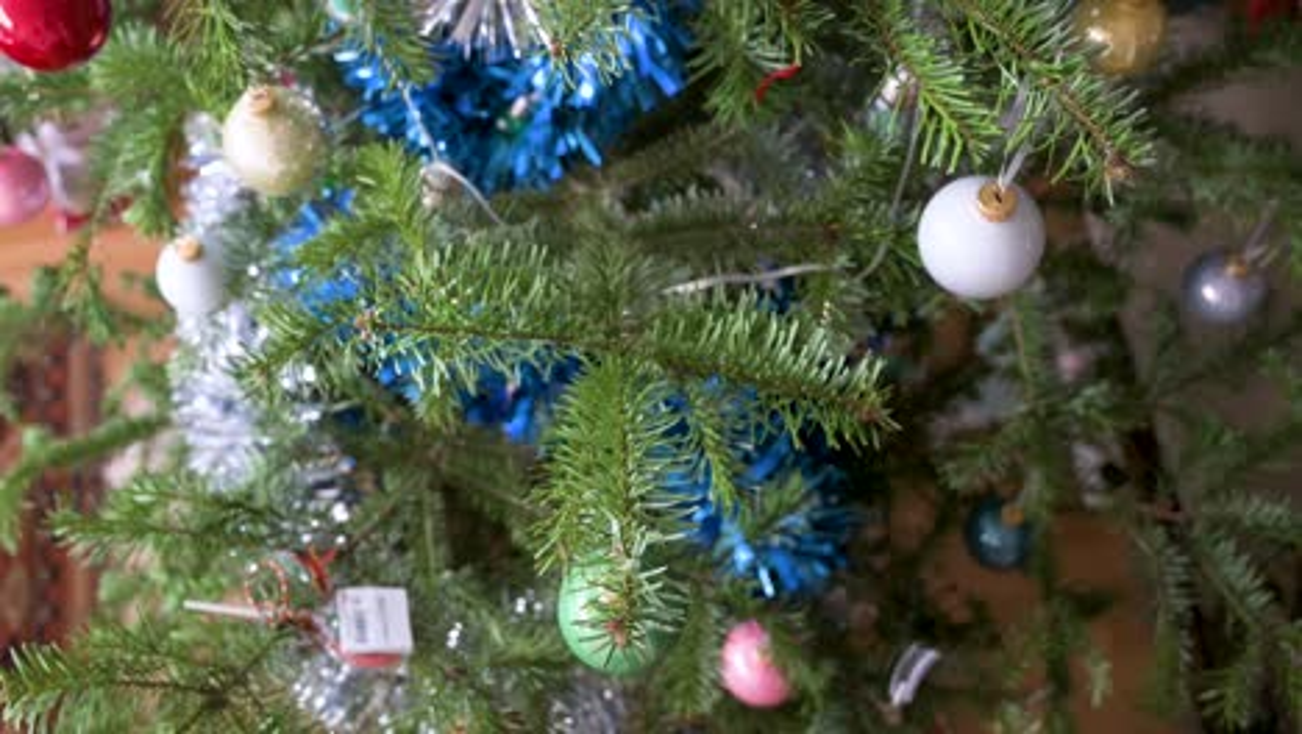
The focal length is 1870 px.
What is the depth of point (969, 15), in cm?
86.7
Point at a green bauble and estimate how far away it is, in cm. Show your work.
Location: (591, 632)
Edges: (563, 582), (635, 671)
Size in pixels = √((635 − 563)² + (671 − 582)²) = 114 px
Real size ≈ 5.6 cm
Distance from the camera = focal length × real size / size in pixels = 1870 × 5.6 / 114 = 91.9 cm
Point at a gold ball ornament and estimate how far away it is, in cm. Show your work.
Location: (274, 140)
Edges: (262, 87), (285, 193)
Size in pixels = √((285 − 262)² + (193 − 87)²) = 108 px
Real size ≈ 6.0 cm
Distance from the camera = focal length × real size / size in pixels = 1870 × 6.0 / 108 = 103.9 cm
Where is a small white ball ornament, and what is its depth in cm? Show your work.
Location: (980, 237)
Edges: (919, 234), (1041, 240)
Size in pixels = √((1041 − 919)² + (240 − 234)²) = 122 px
Real size ≈ 6.0 cm
Distance from the camera = focal length × real size / size in pixels = 1870 × 6.0 / 122 = 92.0 cm
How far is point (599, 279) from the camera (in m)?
0.925
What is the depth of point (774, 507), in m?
1.111
